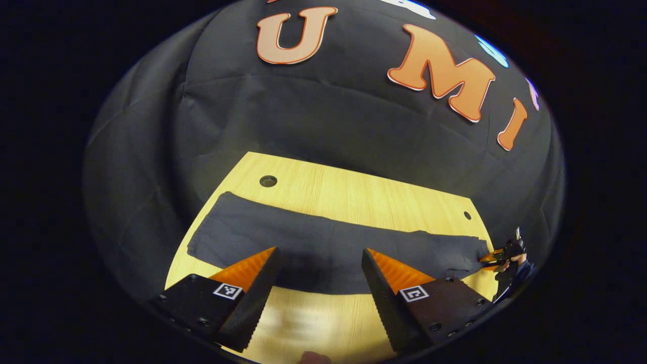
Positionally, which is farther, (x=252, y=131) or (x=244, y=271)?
(x=252, y=131)

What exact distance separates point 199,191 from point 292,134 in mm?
599

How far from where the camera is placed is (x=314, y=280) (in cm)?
27.7

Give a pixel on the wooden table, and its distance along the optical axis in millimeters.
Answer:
(333, 192), 509 millimeters

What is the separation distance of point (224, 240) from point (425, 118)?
63.3 centimetres

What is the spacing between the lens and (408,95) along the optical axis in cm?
32.4

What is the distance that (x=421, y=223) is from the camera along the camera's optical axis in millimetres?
452

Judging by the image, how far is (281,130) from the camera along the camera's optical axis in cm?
54.1

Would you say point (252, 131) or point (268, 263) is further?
point (252, 131)

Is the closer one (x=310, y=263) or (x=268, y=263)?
(x=268, y=263)

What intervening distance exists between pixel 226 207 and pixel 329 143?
0.403m

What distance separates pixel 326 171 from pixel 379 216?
262 millimetres

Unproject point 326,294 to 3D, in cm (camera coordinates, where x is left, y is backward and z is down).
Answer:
(-0.7, -25.7, 25.4)

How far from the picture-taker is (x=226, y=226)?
332 millimetres

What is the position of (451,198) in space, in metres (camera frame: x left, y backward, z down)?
(-0.614, -0.590, 0.074)

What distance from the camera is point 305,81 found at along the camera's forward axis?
386 millimetres

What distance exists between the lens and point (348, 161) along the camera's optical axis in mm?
585

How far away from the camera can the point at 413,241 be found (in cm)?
38.9
